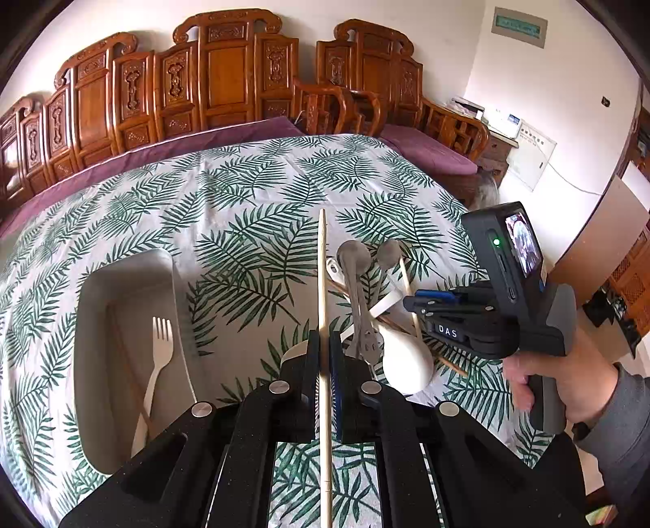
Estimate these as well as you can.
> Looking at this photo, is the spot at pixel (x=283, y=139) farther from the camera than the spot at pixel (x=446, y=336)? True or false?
true
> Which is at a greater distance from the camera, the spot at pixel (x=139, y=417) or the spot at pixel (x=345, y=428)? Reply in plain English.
The spot at pixel (x=139, y=417) is further.
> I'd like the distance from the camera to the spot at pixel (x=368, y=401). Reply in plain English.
It's 0.07 meters away.
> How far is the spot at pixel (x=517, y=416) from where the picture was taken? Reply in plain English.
About 0.19 meters from the camera.
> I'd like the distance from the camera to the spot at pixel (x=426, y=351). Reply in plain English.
Maybe 0.22 meters.
